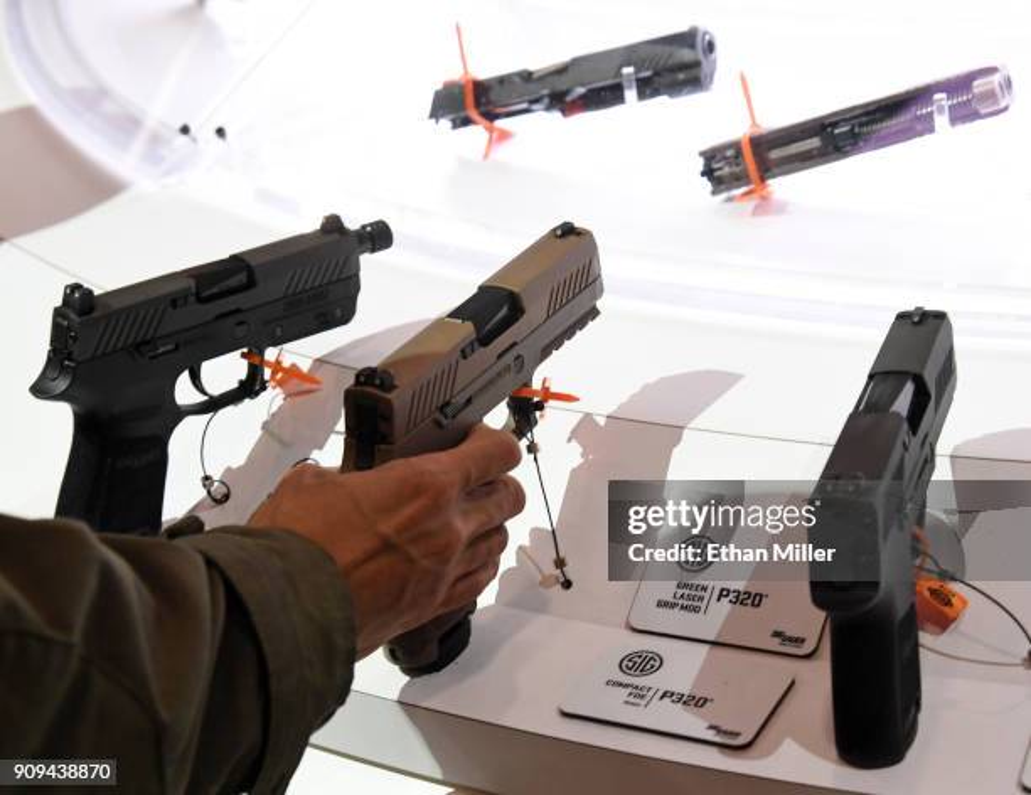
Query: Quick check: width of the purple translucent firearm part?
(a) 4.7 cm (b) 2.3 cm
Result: b
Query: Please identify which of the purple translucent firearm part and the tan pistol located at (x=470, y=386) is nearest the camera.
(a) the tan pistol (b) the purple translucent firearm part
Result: a
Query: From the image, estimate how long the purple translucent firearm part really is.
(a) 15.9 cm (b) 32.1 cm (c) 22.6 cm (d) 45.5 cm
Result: a
